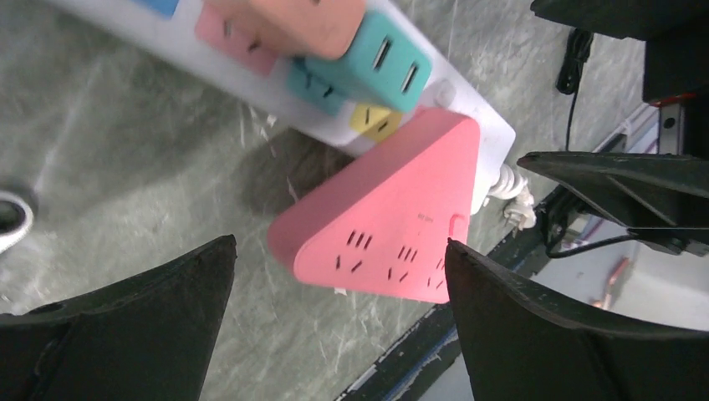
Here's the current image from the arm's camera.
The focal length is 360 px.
The gripper must shift which way to line up with the yellow power block at (375, 121), left or right?
Right.
Is 3 inches more than the distance from the fingertips to the socket at (358, 238)?
Yes.
After going 4 inches forward, am I still short of the white power strip at (163, 33)?
No.
Can you confirm the jaws are lined up with the white power strip at (163, 33) to within 2 inches?
No.
how far ahead along the gripper direction is the yellow power block at (375, 121)
Measure in inches. A rough figure will do. Write numbers in words.
Three inches.
